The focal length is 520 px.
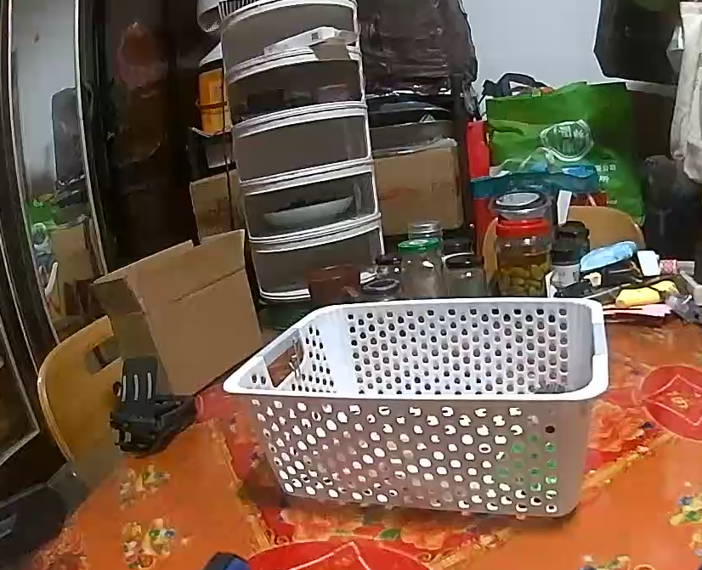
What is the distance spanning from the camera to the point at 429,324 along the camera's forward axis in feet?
1.793

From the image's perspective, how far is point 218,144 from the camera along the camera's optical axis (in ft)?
4.719

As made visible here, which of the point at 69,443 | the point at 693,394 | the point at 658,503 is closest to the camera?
the point at 658,503

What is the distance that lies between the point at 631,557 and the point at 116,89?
1.343 meters

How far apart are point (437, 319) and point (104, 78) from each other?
1.044 m

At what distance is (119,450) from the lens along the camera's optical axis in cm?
62.1

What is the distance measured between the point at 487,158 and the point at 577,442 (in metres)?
1.126

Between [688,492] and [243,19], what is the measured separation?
900 millimetres

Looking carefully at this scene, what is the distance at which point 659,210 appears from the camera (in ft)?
3.819

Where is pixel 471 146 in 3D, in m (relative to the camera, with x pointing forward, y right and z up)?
(1.336, 0.299, 0.376)

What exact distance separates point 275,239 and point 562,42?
1.115 metres

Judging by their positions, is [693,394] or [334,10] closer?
[693,394]

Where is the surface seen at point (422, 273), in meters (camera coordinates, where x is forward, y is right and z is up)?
(0.752, 0.103, 0.017)

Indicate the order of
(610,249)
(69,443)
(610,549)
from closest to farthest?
(610,549) → (69,443) → (610,249)

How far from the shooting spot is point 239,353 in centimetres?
81.3

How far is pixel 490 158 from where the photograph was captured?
1322 millimetres

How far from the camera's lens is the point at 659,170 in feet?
3.795

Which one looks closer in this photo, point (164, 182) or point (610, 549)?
point (610, 549)

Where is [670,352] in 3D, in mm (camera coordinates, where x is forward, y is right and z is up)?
(589, 416, -76)

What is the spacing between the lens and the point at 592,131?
1145 millimetres

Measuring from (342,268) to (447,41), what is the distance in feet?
2.413

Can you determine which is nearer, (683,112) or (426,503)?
(426,503)

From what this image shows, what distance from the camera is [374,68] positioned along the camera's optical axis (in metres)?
1.247
